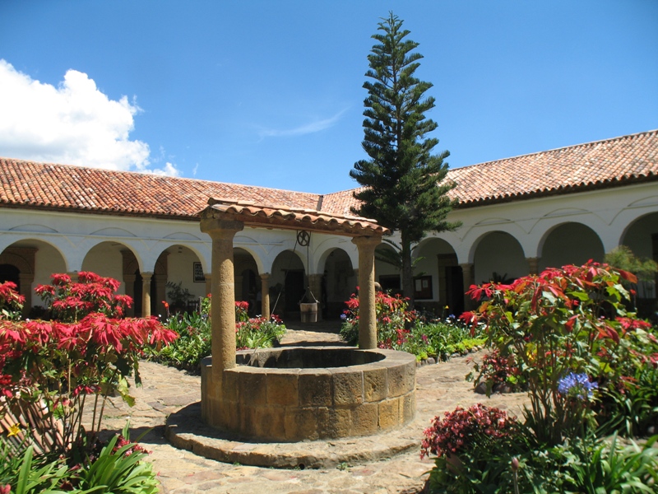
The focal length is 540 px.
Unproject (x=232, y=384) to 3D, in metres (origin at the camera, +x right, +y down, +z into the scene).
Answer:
(-0.94, 1.34, 5.23)

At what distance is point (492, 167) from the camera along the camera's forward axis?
17.1 m

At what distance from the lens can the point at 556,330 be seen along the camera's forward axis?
3.29 metres

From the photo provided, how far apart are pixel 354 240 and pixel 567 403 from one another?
3.77 m

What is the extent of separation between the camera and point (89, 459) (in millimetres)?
3662

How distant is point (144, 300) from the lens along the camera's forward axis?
1434cm

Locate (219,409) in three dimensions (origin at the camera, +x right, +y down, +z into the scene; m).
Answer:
(-1.09, 1.62, 5.34)

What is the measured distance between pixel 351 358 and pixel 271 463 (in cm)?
241

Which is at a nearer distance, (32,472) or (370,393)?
(32,472)

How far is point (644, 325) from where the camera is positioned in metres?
3.58

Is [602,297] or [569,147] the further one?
[569,147]

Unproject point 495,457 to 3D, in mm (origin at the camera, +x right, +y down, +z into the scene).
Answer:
(1039, 1311, 3344)

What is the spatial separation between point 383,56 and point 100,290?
965 cm

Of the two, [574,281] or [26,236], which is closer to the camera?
[574,281]

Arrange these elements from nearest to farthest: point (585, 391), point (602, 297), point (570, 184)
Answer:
point (585, 391)
point (602, 297)
point (570, 184)

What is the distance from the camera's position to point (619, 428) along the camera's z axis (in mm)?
4398

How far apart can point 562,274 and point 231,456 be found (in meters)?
3.12

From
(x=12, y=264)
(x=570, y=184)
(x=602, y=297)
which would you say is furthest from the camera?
(x=12, y=264)

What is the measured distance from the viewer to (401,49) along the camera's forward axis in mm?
14148

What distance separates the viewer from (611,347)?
359 centimetres

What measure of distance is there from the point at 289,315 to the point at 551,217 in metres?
10.4

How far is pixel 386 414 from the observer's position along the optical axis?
5.24 metres

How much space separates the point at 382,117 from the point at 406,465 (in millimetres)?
11147
